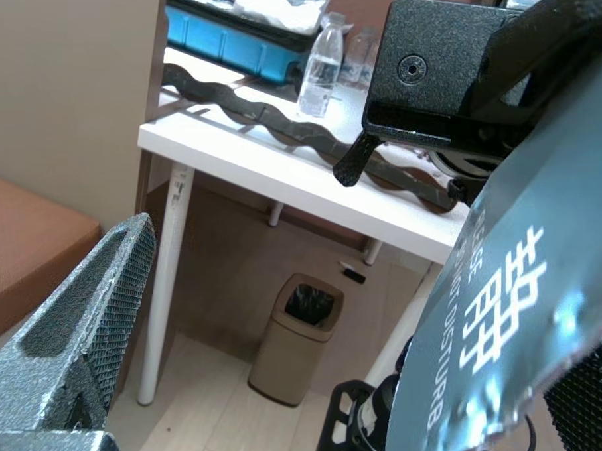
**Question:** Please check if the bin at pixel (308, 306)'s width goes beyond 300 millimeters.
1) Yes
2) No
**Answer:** 2) No

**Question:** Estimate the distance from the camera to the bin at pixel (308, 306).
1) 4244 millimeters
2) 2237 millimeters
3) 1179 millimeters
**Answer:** 3) 1179 millimeters

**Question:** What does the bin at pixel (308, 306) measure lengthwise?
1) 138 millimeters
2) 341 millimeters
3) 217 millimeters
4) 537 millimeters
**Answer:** 2) 341 millimeters

